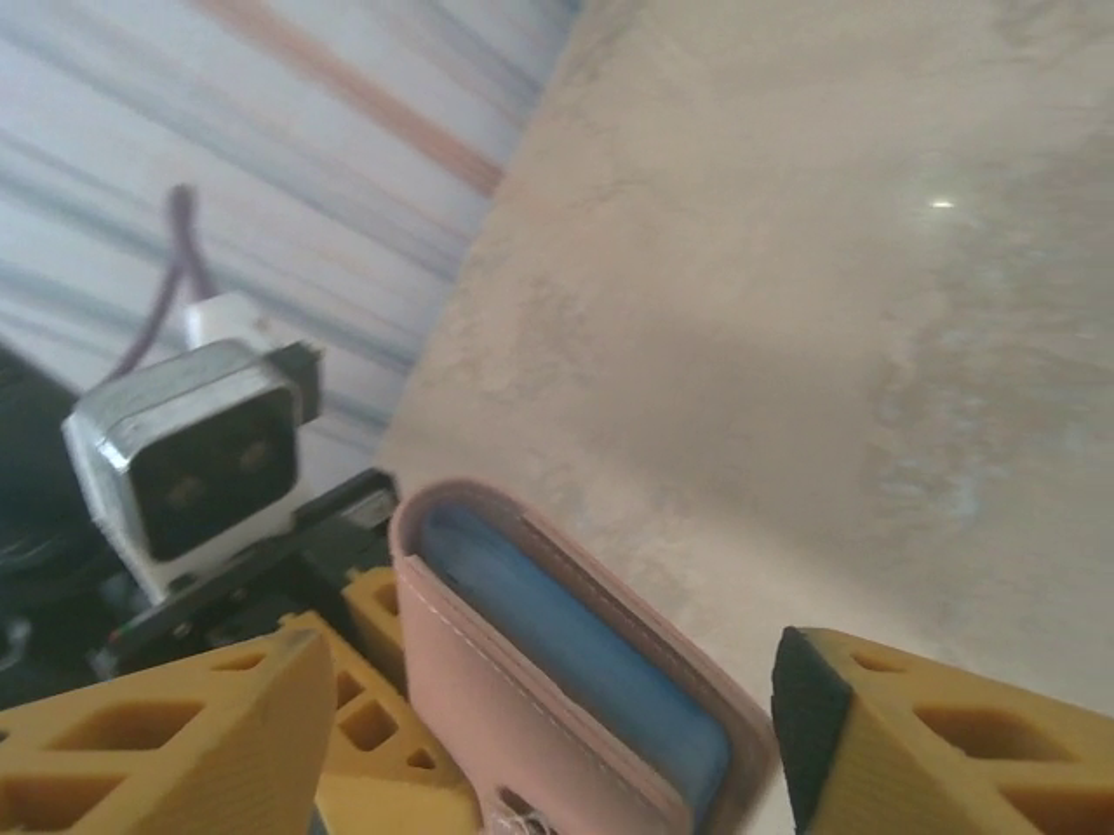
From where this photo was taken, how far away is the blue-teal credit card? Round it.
Looks like 4 inches.
